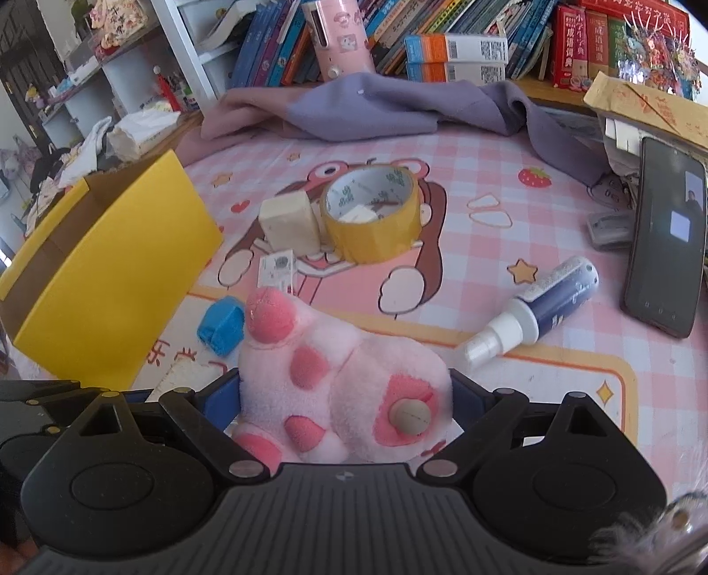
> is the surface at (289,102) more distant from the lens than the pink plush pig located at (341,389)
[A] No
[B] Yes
[B] Yes
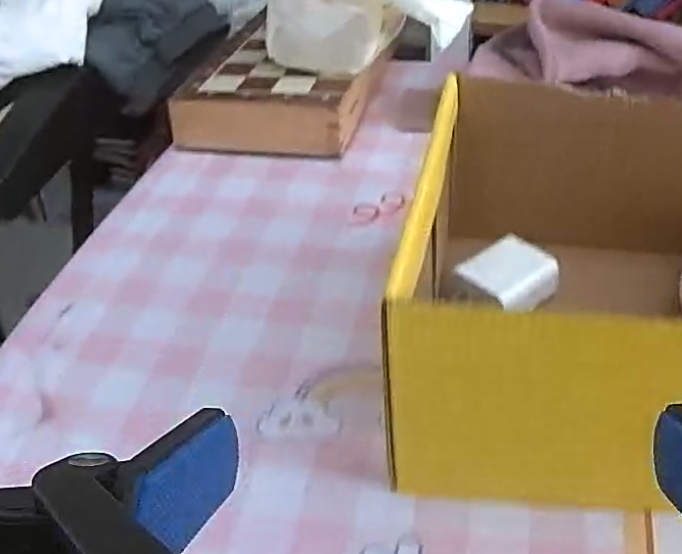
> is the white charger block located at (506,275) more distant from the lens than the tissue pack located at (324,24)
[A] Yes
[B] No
[B] No
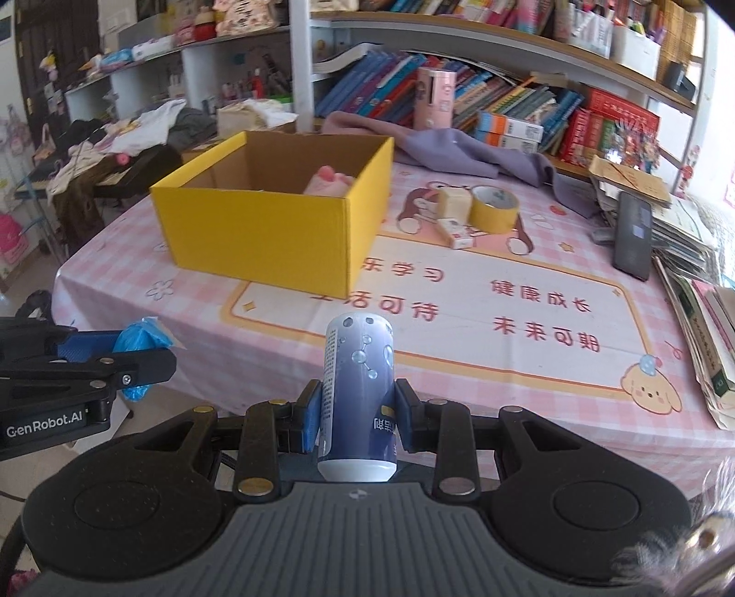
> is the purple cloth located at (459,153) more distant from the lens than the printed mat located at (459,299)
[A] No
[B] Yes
[B] Yes
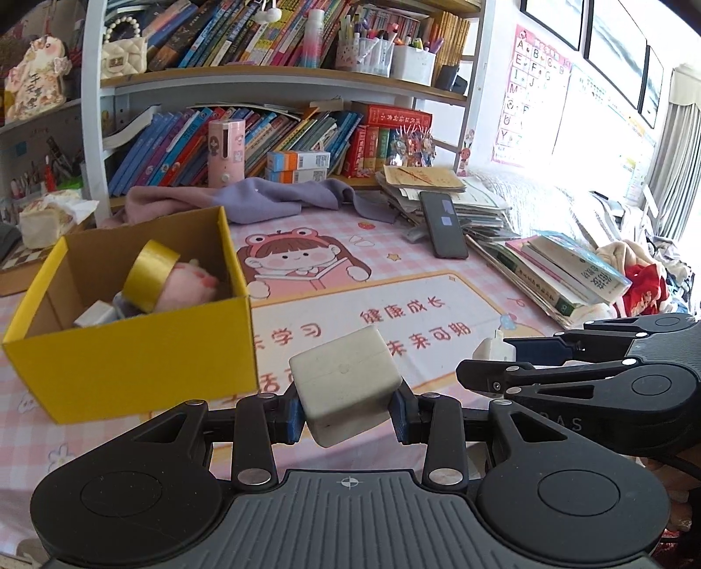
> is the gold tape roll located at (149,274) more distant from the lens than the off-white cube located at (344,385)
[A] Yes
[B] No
[A] Yes
